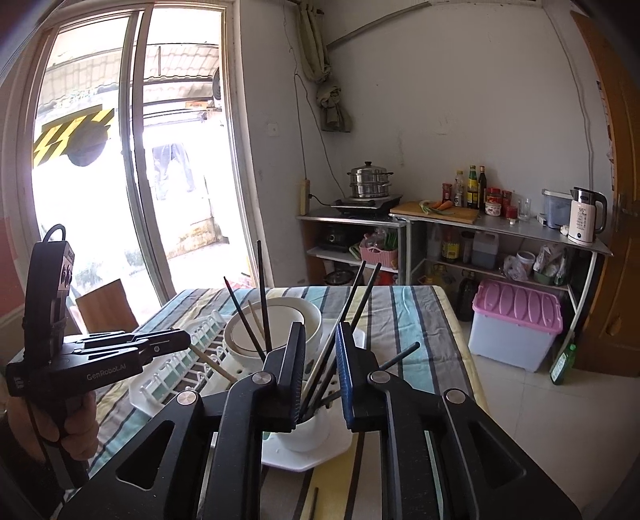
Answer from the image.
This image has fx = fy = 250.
Need the farther of point x=354, y=243 and point x=312, y=475 from the camera. Return JSON.
Answer: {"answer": "point x=354, y=243"}
I'm wondering how far point x=493, y=351 is from point x=365, y=374. Measure in cm. Return JSON.
Answer: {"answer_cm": 136.1}
Depth reading at point x=230, y=118? Measure in cm. Return JSON.
Answer: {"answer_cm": 121.8}
I'd like to know the distance between point x=312, y=475 and point x=354, y=243. Measure in cm. Return JSON.
Answer: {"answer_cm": 145.8}
